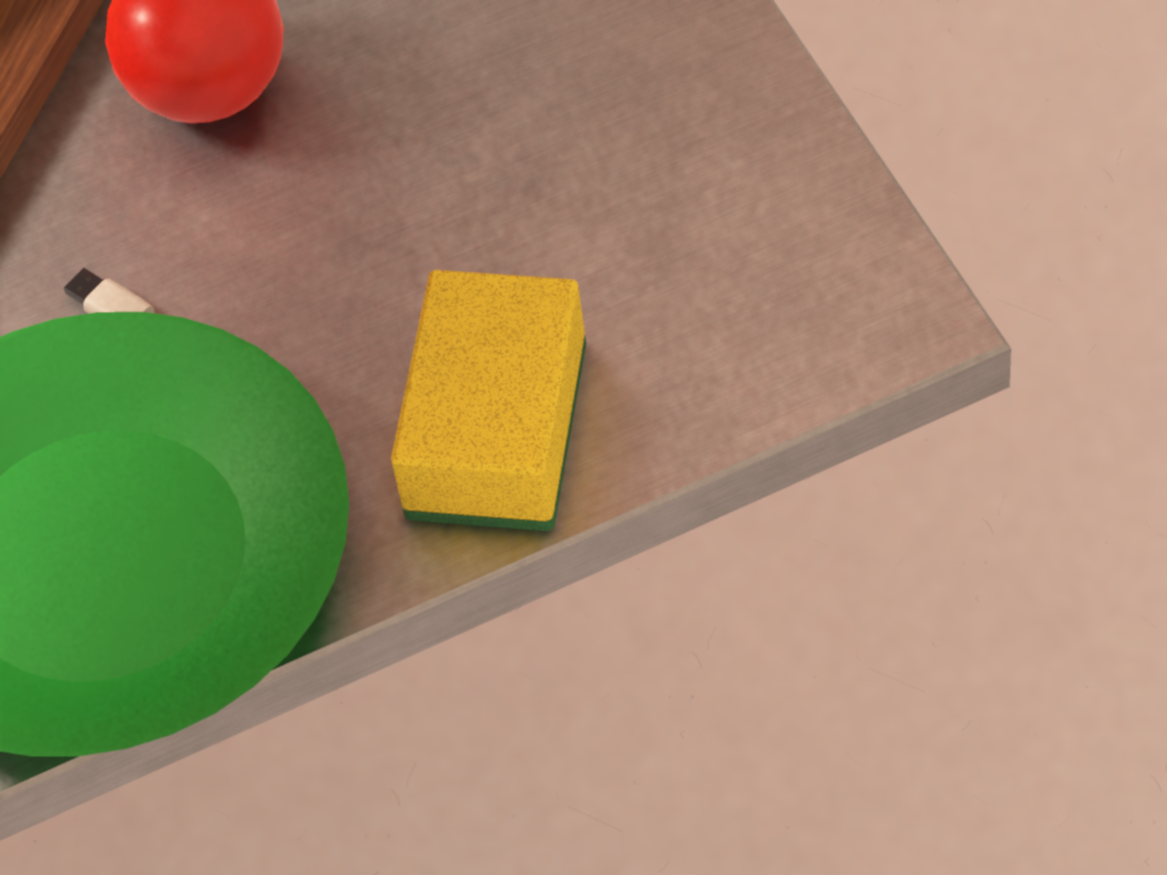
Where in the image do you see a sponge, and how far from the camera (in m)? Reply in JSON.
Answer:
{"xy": [490, 400], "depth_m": 1.251}

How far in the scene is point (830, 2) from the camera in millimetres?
2243

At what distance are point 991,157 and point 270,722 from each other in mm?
582

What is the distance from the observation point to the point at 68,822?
195.5cm

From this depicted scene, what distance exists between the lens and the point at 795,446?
1282 mm

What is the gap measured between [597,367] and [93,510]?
0.644 ft

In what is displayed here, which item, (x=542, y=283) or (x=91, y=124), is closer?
(x=542, y=283)

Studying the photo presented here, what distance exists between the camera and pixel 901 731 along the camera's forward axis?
194.4cm

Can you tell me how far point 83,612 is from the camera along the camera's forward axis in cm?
125.8

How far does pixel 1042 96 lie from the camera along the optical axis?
218.6 cm

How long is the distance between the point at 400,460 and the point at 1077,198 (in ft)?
3.233

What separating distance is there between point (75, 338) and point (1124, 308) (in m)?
0.942

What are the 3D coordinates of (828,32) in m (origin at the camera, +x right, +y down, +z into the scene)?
(0.158, -0.262, 2.229)

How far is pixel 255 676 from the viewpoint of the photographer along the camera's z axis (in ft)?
3.986

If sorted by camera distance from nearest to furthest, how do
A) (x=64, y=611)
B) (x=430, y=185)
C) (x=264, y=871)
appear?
(x=64, y=611) → (x=430, y=185) → (x=264, y=871)

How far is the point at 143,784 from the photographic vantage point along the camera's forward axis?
6.448ft

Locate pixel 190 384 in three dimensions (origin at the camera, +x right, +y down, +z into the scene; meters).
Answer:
(-0.148, -0.020, 1.300)

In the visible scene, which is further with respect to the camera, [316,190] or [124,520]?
[316,190]
